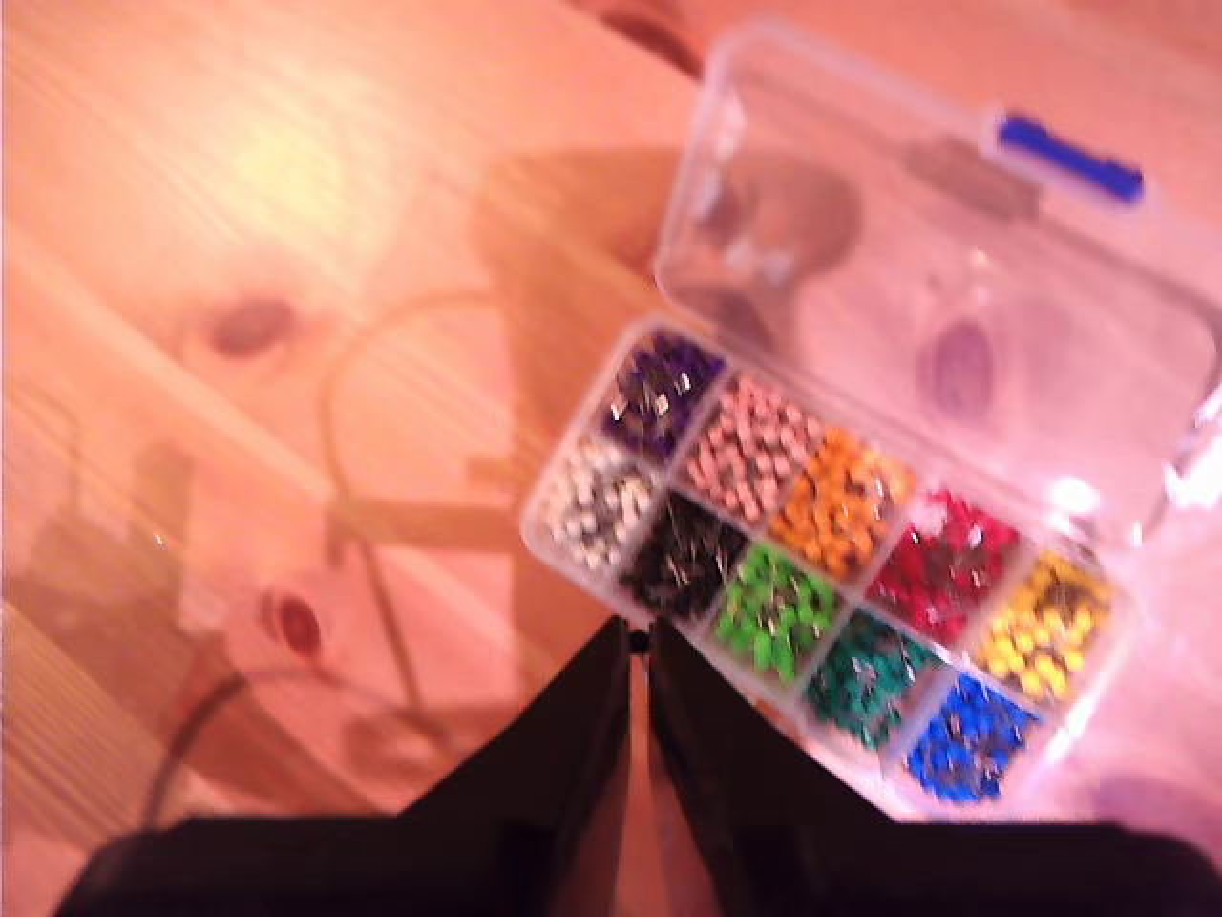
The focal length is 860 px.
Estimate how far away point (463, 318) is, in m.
0.228
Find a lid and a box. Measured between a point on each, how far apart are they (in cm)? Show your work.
Lid: at (905, 249), depth: about 20.1 cm
Box: at (867, 472), depth: about 19.5 cm
Gap across the image: about 5.3 cm
Depth gap = 20.1 - 19.5 = 0.6 cm
Straight-line distance = sqrt(gap across the image^2 + depth gap^2) = sqrt(5.3^2 + 0.6^2) = 5.3 cm
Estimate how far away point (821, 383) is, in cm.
20.1
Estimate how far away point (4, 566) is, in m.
0.265
